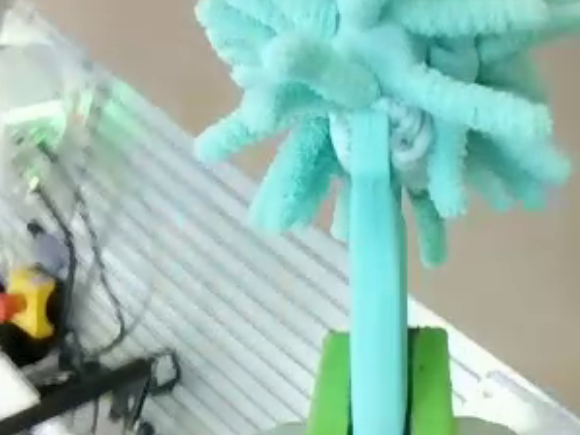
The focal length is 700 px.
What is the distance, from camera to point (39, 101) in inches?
34.16

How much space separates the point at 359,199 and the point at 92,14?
0.602 m

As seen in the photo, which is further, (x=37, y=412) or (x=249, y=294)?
(x=249, y=294)

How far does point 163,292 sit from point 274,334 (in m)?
0.168

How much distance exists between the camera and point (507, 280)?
456 mm

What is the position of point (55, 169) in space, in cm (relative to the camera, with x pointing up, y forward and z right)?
(6.0, 89.7, -31.2)

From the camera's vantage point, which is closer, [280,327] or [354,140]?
[354,140]

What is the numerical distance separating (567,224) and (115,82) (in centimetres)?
59.7

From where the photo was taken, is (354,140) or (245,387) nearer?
(354,140)

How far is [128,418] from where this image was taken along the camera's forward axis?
803mm

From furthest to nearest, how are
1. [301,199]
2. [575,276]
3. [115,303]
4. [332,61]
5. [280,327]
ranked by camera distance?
[115,303], [280,327], [575,276], [301,199], [332,61]

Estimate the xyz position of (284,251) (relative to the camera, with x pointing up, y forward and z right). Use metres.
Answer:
(-0.035, 0.732, -0.006)

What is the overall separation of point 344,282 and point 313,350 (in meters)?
0.094

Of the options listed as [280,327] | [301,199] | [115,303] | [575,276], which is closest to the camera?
[301,199]

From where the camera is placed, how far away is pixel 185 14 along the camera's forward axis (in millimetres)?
580

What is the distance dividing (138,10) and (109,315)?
456 mm

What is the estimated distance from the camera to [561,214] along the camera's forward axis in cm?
42.7

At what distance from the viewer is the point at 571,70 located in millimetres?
405

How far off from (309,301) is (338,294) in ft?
0.132

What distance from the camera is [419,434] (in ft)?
0.358

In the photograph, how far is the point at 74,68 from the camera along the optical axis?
87.4 centimetres

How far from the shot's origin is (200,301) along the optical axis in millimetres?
820

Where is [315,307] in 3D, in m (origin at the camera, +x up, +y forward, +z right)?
(-0.094, 0.725, 0.025)
